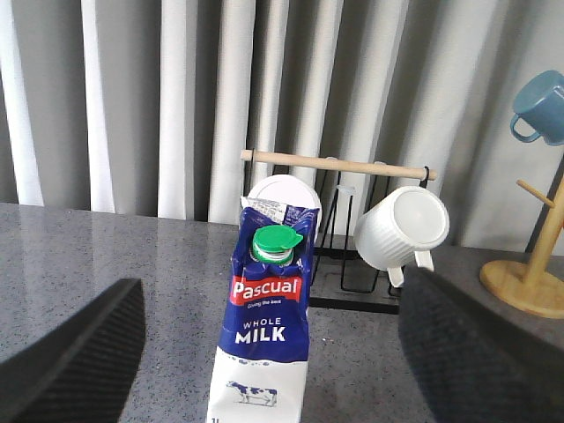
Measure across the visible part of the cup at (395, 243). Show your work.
Real span: about 11.3 cm
Edge pixels: (370, 264), (444, 206)
Span in the image = sqrt((444 - 370)^2 + (264 - 206)^2) = 94 px
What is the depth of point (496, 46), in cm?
64.7
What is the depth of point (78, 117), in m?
0.682
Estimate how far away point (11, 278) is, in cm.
52.7
